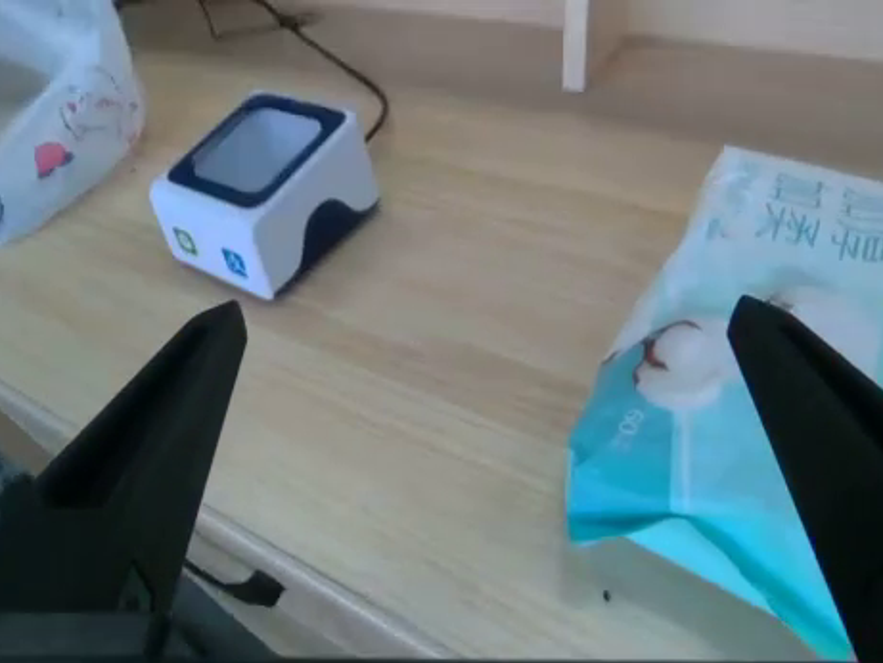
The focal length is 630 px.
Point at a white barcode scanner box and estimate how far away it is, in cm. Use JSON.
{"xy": [267, 194], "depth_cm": 35.1}
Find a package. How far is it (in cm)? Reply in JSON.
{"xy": [820, 240], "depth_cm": 26.1}
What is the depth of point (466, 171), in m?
0.44
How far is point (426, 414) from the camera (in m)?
0.32
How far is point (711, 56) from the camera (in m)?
0.48
